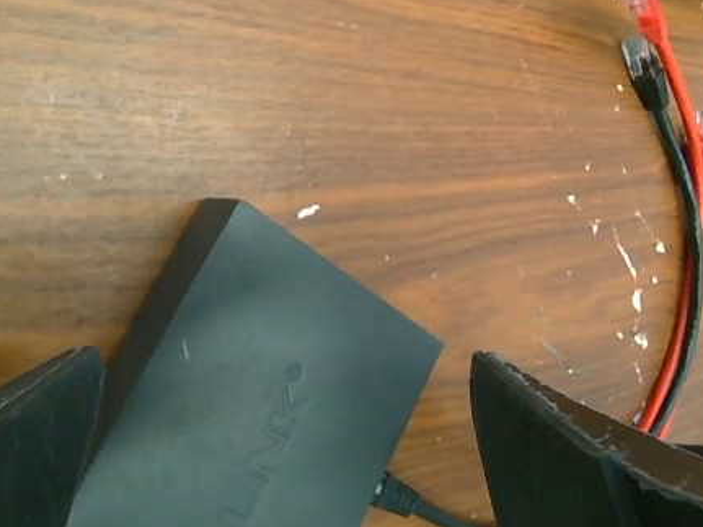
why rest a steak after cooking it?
Resting lets the juices settle so less runs out when you cut it.
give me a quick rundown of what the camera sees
A dark box-shaped device with a raised logo sits on a wood-grain surface, with a cable plugged into it. Red and black cables lie off to the right, and the surface has white chips and scratches. Two dark gripper fingers show at the lower edges.
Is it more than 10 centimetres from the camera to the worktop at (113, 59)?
Yes
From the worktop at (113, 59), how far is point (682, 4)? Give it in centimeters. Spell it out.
Thirty-two centimetres
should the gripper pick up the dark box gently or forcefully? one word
Gently
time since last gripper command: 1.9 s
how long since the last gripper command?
It's been 1.9 s since the last gripper command.
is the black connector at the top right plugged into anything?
No, its end is loose on the table.
